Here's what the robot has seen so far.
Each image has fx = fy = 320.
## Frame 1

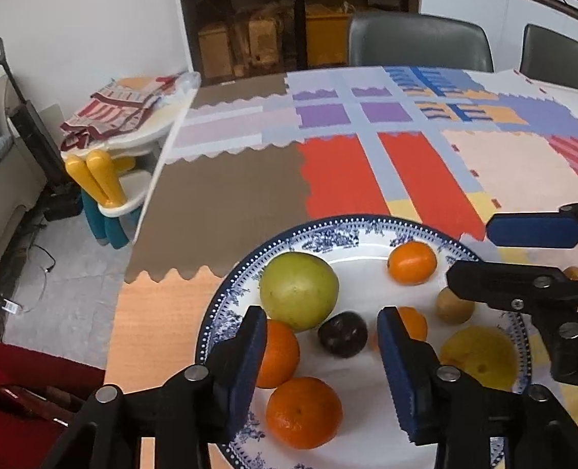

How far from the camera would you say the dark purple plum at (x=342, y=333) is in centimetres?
17.3 centimetres
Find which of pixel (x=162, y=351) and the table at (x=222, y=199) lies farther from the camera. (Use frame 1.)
the table at (x=222, y=199)
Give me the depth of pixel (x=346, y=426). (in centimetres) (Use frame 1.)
15.5 centimetres
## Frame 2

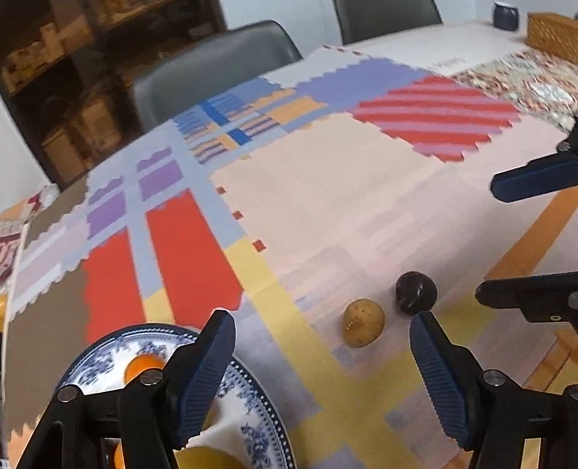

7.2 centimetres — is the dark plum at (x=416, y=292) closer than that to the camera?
no
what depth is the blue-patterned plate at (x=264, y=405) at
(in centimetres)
15.9 centimetres
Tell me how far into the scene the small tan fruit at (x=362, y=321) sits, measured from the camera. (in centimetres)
17.0 centimetres
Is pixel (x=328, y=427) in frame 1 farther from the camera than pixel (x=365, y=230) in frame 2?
no
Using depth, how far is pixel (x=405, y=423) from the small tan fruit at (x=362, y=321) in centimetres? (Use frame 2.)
6.6 centimetres
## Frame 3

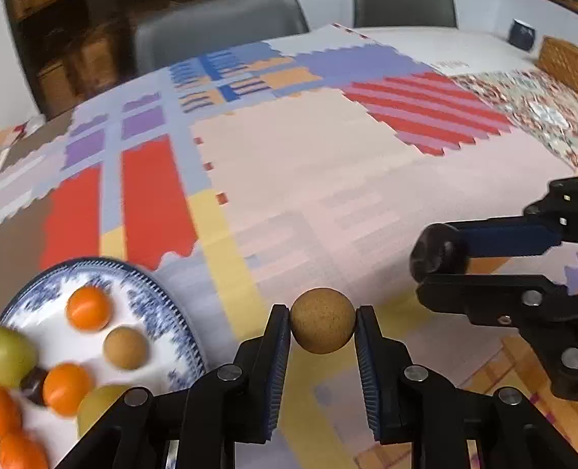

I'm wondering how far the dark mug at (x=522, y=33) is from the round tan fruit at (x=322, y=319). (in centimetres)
102.4 centimetres
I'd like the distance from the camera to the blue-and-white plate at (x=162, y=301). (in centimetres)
18.4 centimetres
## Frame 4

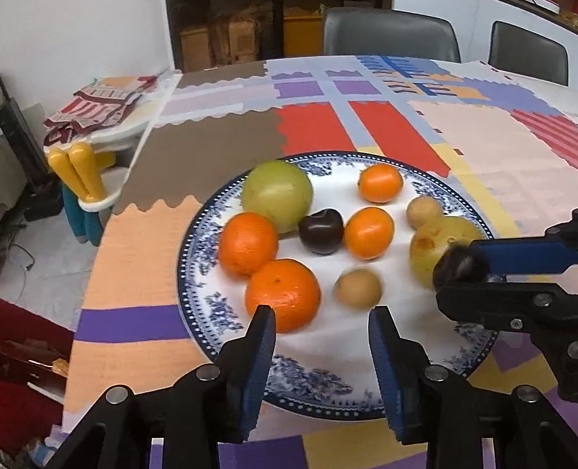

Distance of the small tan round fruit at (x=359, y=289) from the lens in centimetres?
15.5 centimetres
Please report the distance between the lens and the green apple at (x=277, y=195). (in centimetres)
19.5 centimetres
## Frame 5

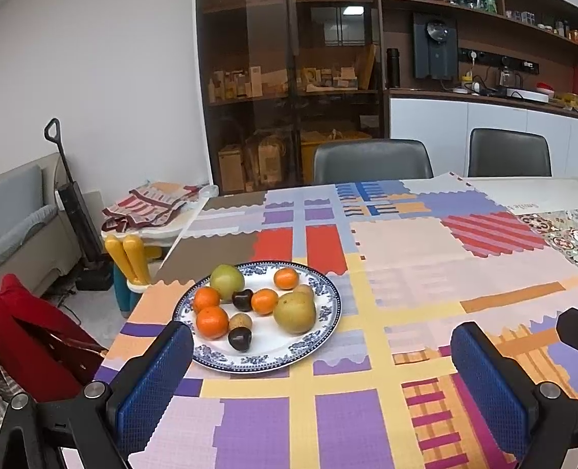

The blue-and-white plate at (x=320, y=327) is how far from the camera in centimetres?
35.2 centimetres
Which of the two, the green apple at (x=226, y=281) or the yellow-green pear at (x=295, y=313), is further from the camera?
the green apple
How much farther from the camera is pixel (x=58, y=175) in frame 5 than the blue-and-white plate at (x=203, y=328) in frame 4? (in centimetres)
146.5 centimetres
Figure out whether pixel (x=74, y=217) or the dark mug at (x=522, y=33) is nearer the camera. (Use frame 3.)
pixel (x=74, y=217)
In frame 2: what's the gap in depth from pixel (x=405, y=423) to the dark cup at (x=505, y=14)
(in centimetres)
43.8 centimetres
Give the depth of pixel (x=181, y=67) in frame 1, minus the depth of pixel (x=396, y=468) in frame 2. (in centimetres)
118.4 centimetres
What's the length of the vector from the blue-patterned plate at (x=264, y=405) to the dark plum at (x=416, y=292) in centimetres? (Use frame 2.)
11.1 centimetres
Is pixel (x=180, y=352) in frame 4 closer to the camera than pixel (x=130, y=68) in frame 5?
yes
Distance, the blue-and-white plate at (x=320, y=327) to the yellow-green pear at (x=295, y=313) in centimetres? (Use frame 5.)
3.8 centimetres
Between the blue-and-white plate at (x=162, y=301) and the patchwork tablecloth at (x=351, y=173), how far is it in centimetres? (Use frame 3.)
18.4 centimetres
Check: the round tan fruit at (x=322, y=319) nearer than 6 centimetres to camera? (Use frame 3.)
no
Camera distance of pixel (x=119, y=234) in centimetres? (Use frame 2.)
32.7 centimetres
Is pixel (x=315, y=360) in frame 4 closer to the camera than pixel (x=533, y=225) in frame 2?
yes
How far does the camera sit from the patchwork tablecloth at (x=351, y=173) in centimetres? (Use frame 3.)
26.6 centimetres
